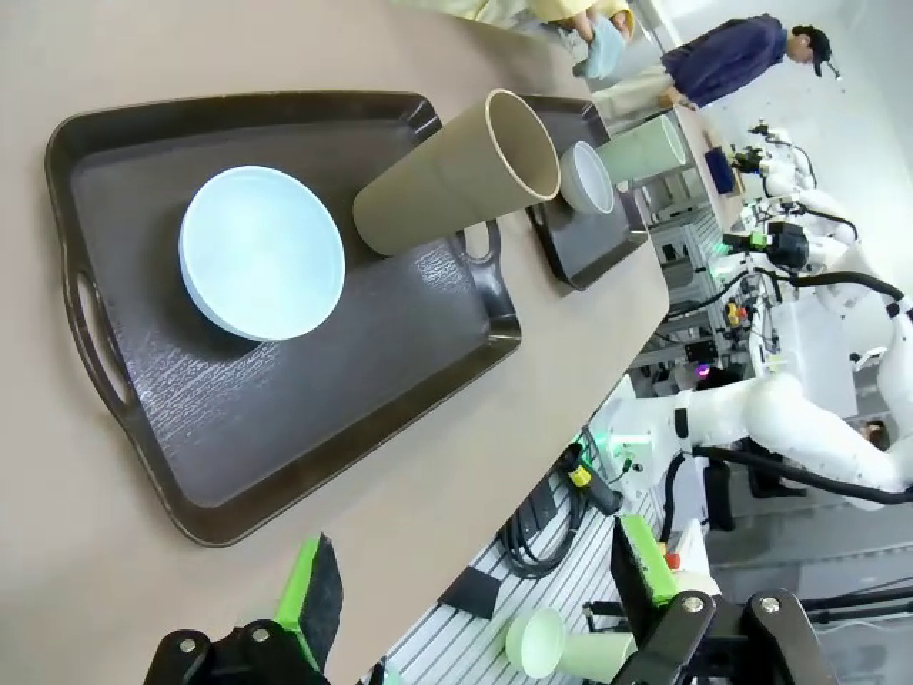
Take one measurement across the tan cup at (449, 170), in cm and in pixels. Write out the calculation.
Actual size ≈ 7.2 cm
Endpoints: (436, 134), (469, 226)
Size in pixels = sqrt((469 - 436)^2 + (226 - 134)^2) = 98 px
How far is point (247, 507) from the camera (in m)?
0.30
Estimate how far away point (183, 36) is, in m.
0.33
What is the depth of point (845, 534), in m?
2.83
